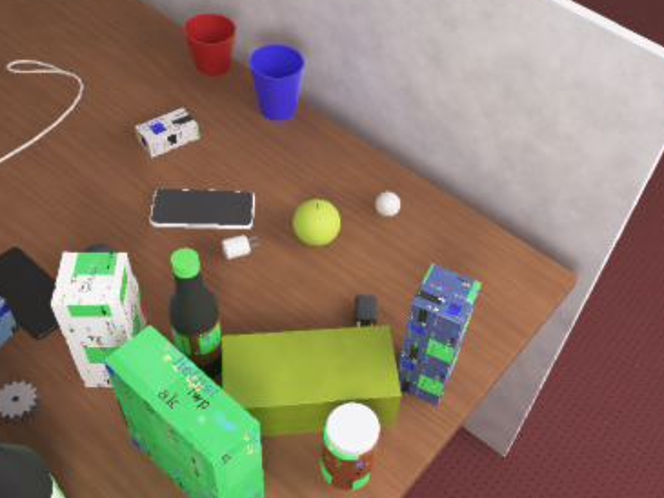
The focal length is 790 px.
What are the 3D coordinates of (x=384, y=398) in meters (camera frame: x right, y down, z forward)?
(0.066, 0.188, 0.984)

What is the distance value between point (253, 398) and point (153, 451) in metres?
0.133

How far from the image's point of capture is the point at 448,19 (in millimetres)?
1217

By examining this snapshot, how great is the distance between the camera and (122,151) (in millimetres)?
1341

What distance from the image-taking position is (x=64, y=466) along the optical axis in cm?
100.0

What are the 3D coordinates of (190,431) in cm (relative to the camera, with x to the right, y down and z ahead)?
(-14.3, 18.6, 81.4)

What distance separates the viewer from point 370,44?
1.370 meters

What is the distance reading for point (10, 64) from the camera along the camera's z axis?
145.6 cm

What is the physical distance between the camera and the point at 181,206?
1.261m

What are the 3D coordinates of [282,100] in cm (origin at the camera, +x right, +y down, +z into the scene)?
(-8.2, -25.2, 136.2)

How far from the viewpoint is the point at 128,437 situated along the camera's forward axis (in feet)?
3.367

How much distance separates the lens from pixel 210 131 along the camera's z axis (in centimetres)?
138.0

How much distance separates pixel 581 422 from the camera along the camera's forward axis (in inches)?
77.78
